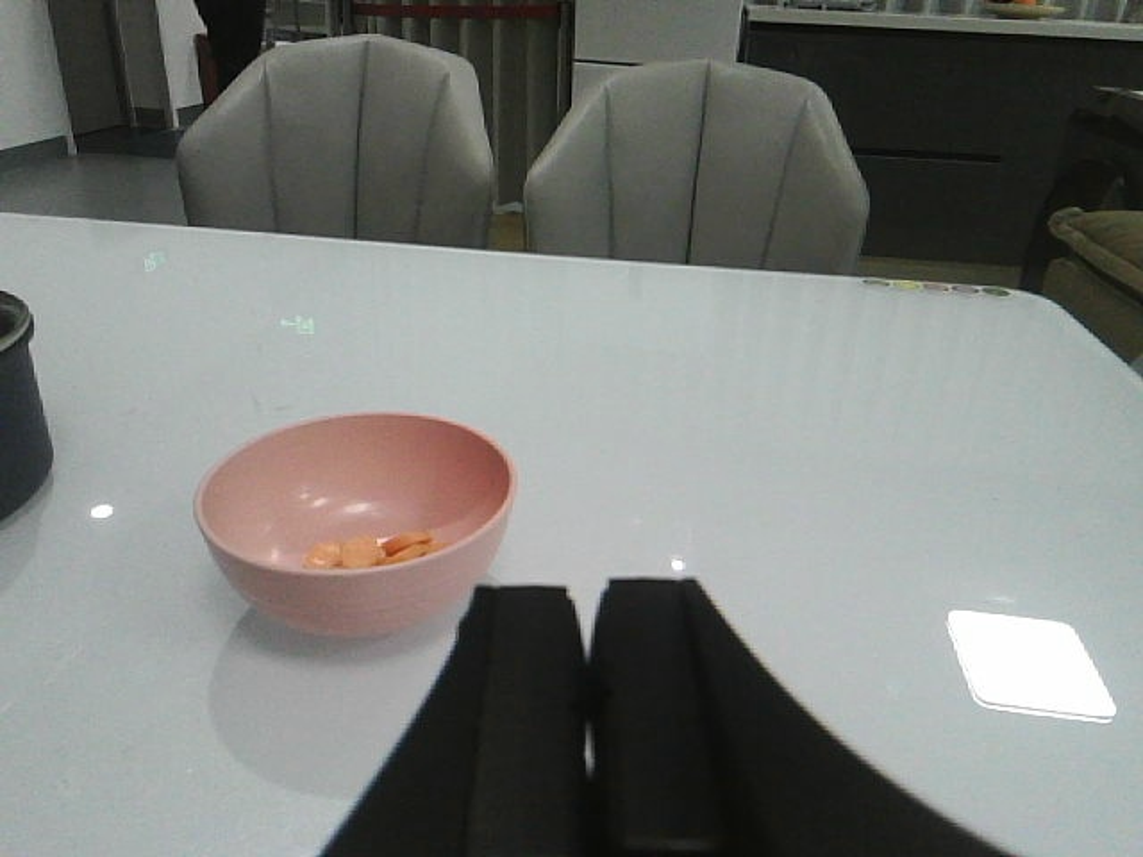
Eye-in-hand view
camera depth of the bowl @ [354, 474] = 17.3 inches
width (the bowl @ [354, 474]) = 4.7 inches
